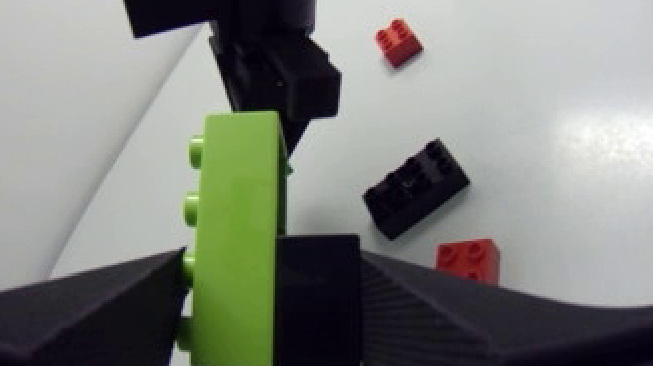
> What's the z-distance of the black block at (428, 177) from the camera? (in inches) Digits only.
10.1
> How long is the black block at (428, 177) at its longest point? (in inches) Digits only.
2.3
